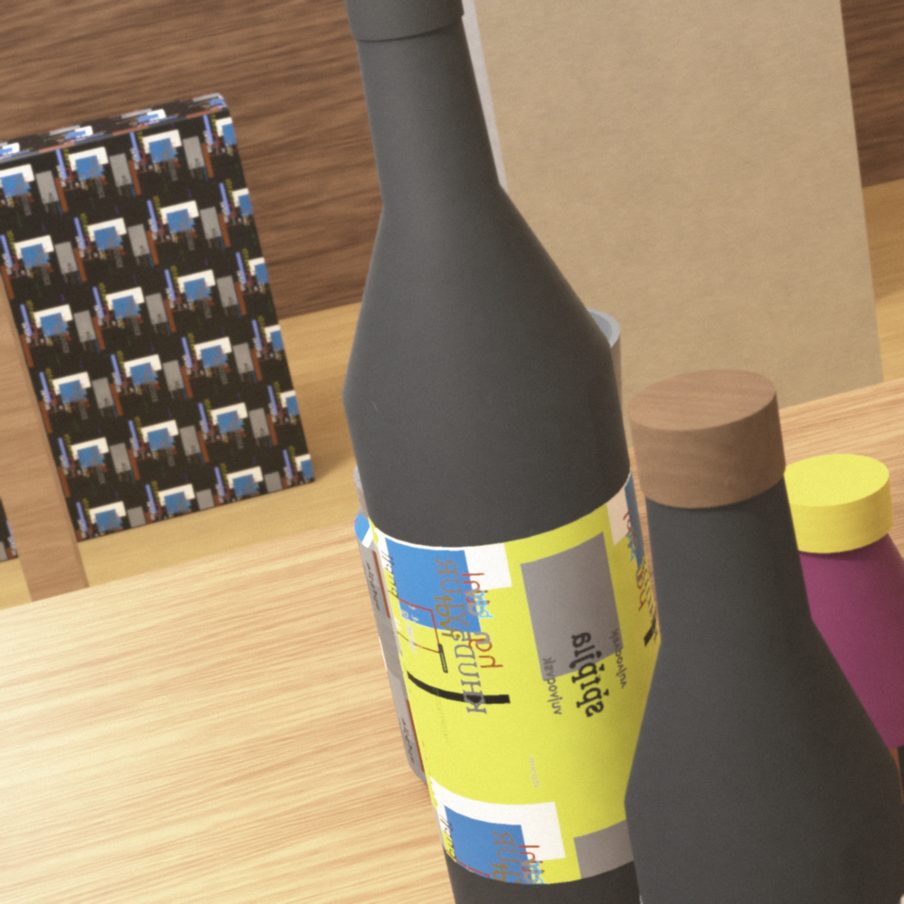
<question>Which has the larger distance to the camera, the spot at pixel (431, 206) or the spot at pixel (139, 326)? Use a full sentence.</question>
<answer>Of the spot at pixel (431, 206) and the spot at pixel (139, 326), the one farther from the camera is the spot at pixel (139, 326).</answer>
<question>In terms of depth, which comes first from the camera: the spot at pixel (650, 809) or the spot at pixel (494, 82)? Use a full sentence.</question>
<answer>Between the spot at pixel (494, 82) and the spot at pixel (650, 809), the nearer to the camera turns out to be the spot at pixel (650, 809).</answer>
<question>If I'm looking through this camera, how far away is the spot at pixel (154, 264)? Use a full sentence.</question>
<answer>By my estimate, the spot at pixel (154, 264) is 124.6 in from the camera.</answer>
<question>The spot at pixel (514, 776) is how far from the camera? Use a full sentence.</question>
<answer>In camera coordinates, the spot at pixel (514, 776) has a depth of 23.8 in.</answer>
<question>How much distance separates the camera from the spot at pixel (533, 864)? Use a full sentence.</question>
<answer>The spot at pixel (533, 864) sits 24.2 in from the camera.</answer>
